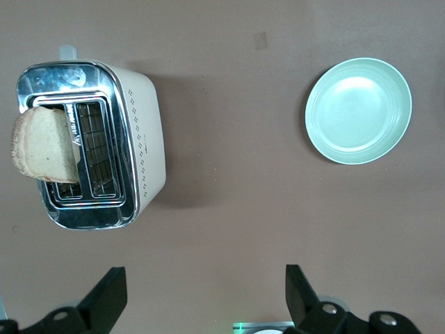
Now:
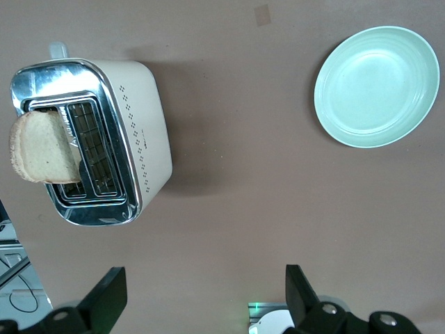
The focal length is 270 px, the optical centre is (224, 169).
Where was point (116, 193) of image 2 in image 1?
[114, 194]
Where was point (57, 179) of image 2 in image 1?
[55, 177]
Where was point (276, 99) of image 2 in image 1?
[269, 117]
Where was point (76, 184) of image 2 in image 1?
[70, 187]
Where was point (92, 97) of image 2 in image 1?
[102, 97]
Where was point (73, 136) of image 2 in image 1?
[77, 135]
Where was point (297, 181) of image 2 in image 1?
[286, 196]
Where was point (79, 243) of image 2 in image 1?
[56, 258]
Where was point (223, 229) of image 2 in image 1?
[212, 243]
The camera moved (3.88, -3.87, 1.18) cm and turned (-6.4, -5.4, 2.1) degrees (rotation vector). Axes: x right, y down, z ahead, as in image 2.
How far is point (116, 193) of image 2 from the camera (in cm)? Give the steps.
Match in image 1: (114, 194)
Lens distortion: small
With the camera's turn undone = (114, 194) rotated by (6.4, 5.4, -2.1) degrees = (144, 167)
Disparity in x = 144 - 116 = 28 px
Pixels from centre = 144 - 224 = -80 px
Depth = (focal length × move right - pixels from centre × move ahead) / disparity = (270 × 3.88 - (-80) × 1.18) / 28 = (1047.6 - (-94.4)) / 28 = 1142 / 28 = 40.8 cm
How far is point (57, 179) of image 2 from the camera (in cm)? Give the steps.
Match in image 1: (55, 177)
Lens distortion: small
With the camera's turn undone = (55, 177) rotated by (6.4, 5.4, -2.1) degrees = (88, 153)
Disparity in x = 88 - 57 = 31 px
Pixels from centre = 88 - 224 = -136 px
Depth = (focal length × move right - pixels from centre × move ahead) / disparity = (270 × 3.88 - (-136) × 1.18) / 31 = (1047.6 - (-160.48)) / 31 = 1208.08 / 31 = 39.0 cm
